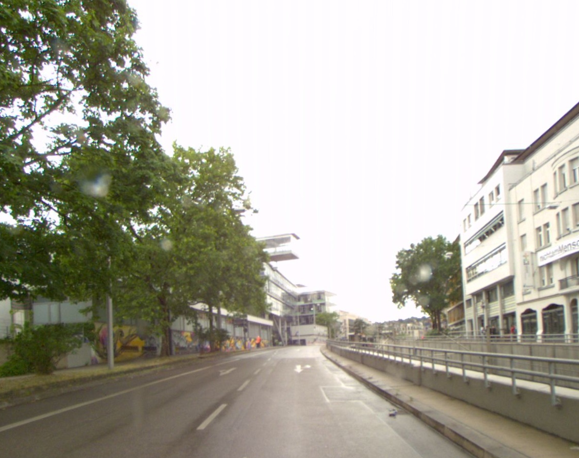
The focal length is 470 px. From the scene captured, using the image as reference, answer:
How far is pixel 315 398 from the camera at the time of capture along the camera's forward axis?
11636mm

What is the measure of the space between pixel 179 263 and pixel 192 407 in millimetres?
14808

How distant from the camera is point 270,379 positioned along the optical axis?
17.4m

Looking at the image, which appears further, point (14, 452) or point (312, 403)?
point (312, 403)

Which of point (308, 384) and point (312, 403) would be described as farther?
point (308, 384)

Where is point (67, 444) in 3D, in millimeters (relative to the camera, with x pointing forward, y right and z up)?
(7312, -3805, -3629)

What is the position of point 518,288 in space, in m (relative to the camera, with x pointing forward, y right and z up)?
(45.96, 22.59, -5.99)

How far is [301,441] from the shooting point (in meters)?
6.95

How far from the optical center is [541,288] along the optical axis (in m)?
41.6

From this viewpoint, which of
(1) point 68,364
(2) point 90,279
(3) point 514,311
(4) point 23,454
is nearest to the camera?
(4) point 23,454

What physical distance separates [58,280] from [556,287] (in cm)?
3821

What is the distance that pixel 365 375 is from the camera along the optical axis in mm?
16102

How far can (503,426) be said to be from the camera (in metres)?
6.67

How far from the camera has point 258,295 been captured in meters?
38.5

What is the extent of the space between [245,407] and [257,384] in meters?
5.28

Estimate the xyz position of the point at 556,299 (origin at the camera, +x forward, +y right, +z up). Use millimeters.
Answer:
(39173, 22627, -6034)

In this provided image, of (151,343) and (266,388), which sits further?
(151,343)

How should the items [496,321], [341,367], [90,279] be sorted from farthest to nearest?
1. [496,321]
2. [341,367]
3. [90,279]

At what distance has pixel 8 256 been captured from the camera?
16724mm

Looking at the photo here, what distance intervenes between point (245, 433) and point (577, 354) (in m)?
16.2

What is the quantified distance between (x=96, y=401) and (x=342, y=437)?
359 inches

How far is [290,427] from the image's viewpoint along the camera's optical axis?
7.96m

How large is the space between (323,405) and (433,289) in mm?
72593
